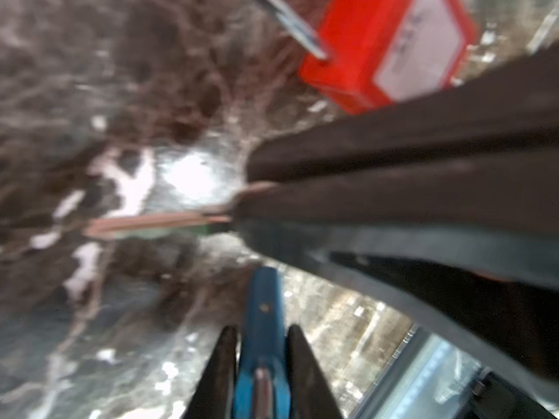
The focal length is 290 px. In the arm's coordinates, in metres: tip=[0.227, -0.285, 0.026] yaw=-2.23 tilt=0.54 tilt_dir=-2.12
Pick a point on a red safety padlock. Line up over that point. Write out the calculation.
Red safety padlock: pixel (386, 50)
Where the gripper would land: (234, 308)
Gap right in the picture ≈ 0.034 m
Gap up in the picture ≈ 0.082 m
Picture right, in the arm's axes = (cos(yaw), sin(yaw)) = (cos(-2.23), sin(-2.23)) = (-0.612, -0.790)
Picture up, in the arm's axes = (-sin(yaw), cos(yaw)) = (0.790, -0.612)
Move = gap right × picture right + gap up × picture up = 0.034 × (-0.612, -0.790) + 0.082 × (0.790, -0.612) = (0.044, -0.077) m
Target = tip + move = (0.227, -0.285) + (0.044, -0.077) = (0.271, -0.362) m
Distance to move = √(0.044² + (-0.077)²) = 0.089 m
Lined up before moving (within 0.02 m)? 0.089 ≥ 0.02, so no
